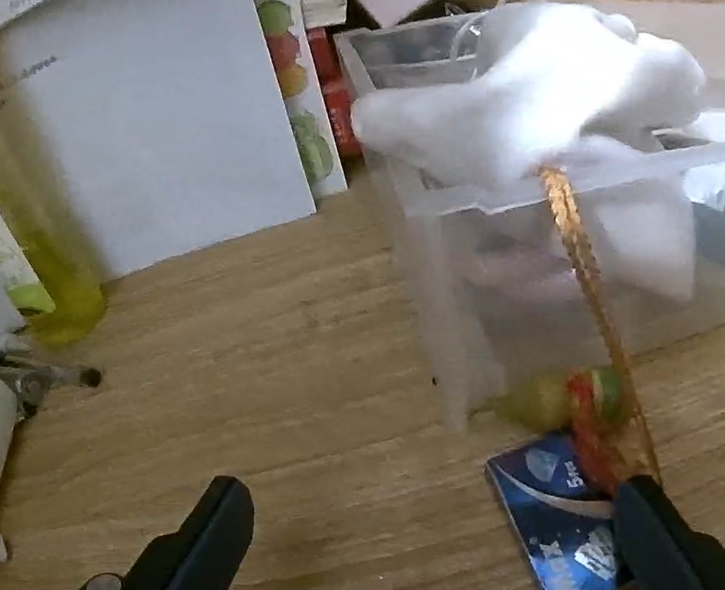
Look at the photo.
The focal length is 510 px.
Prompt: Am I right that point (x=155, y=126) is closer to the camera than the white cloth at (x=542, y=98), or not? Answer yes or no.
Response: No.

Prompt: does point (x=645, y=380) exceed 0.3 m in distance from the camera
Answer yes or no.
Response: No.

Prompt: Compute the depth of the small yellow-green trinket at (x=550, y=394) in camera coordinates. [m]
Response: 0.129 m.

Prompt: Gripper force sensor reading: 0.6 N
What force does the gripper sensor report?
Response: 0.6 N

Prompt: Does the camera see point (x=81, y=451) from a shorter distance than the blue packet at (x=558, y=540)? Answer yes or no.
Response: No.

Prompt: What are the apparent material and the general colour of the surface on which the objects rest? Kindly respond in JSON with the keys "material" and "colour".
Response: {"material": "wood or wood-grain finish", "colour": "brown"}

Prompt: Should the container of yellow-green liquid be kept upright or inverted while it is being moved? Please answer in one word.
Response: Upright

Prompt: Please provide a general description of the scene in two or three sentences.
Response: A translucent plastic bin holding a soft white item stands on a wood-grained surface, with a shiny gold-orange cord hanging over its front. A blue packet and a small yellow-green object with a red part lie near the bin. A plain white panel and a container of yellow-green liquid are visible on the left, and two dark gripper fingers appear at the lower edge.

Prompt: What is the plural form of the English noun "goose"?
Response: The plural is "geese".

